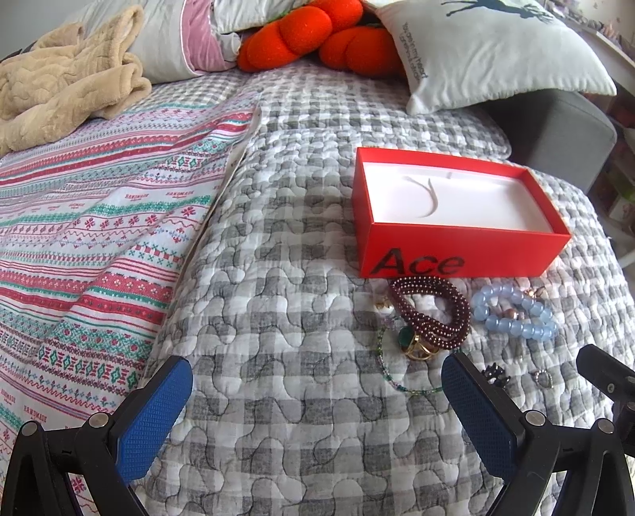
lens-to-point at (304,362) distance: 6.9 inches
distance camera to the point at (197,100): 21.1 inches
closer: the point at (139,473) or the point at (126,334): The point at (139,473)
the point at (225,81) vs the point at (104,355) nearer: The point at (104,355)
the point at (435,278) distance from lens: 8.4 inches
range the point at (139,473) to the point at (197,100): 26.9 inches
